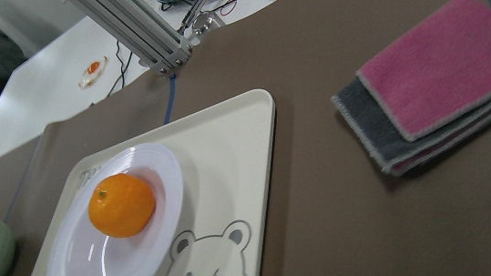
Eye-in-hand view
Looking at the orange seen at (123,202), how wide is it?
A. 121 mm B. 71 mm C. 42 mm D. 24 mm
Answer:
B. 71 mm
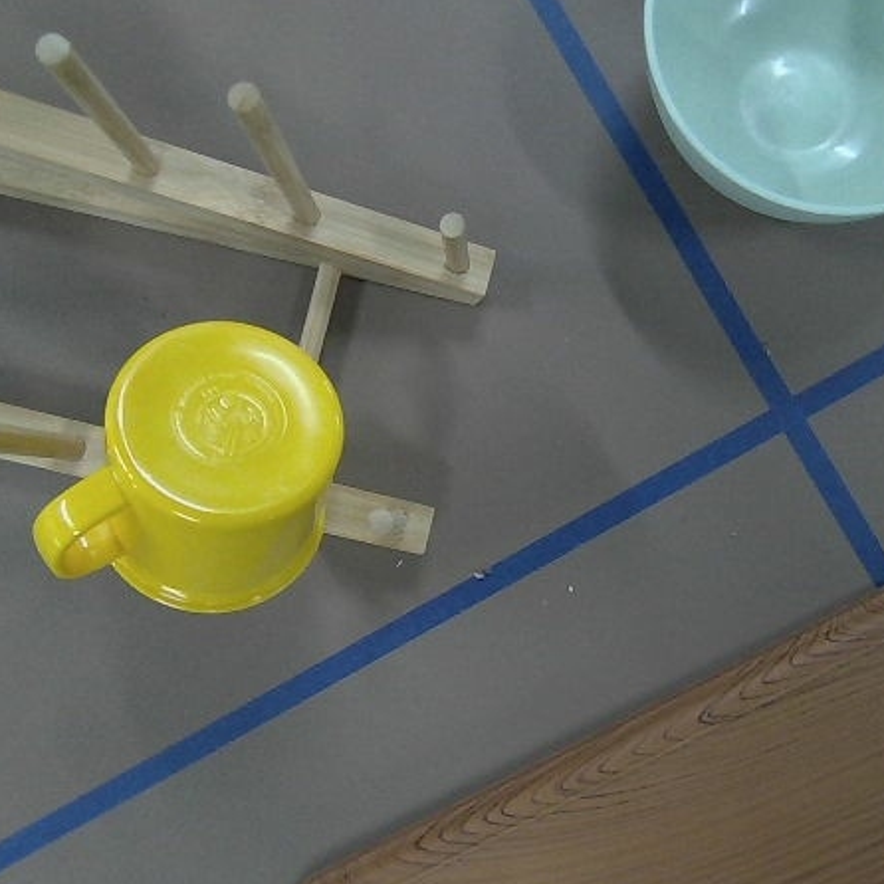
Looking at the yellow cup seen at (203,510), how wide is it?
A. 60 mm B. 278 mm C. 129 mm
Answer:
A. 60 mm
